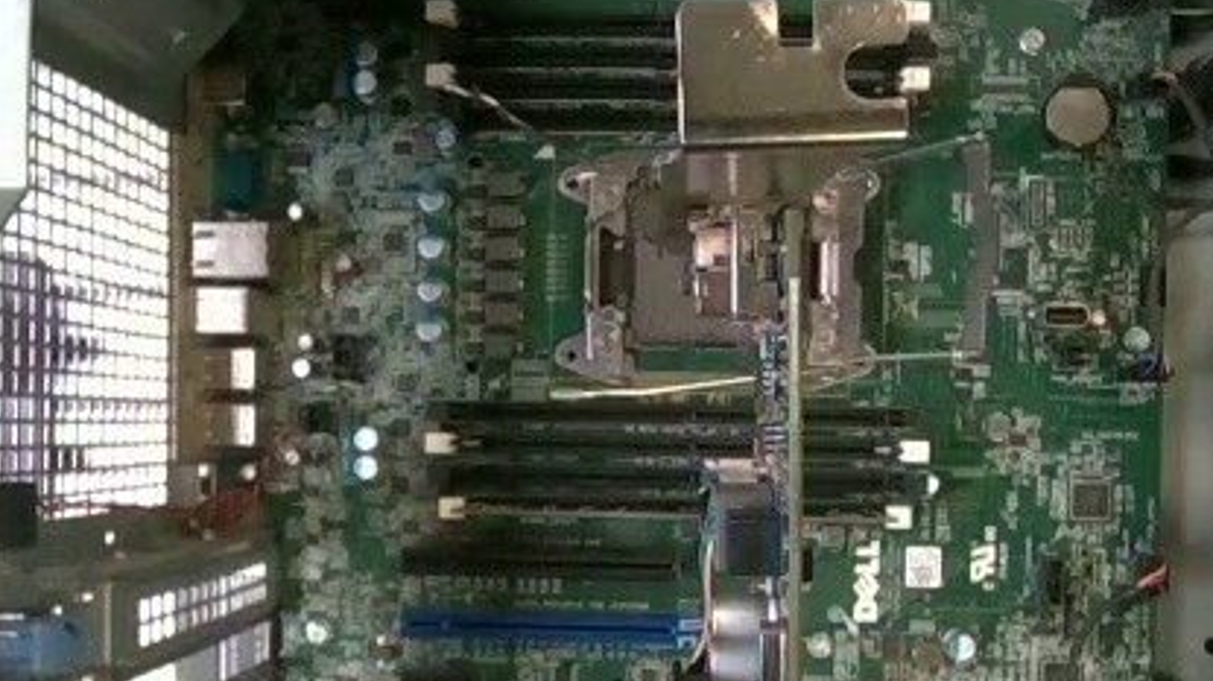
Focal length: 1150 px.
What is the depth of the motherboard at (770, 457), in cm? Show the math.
Actual size ~ 29.0 cm
Edge pixels: (255, 457), (1158, 457)
Apparent size = 1158 - 255 = 903 px
Depth = focal length * actual size / apparent size = 1150 * 29.0 / 903 = 36.9 cm
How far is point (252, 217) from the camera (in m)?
0.373
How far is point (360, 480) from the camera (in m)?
0.379
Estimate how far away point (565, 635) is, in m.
0.372
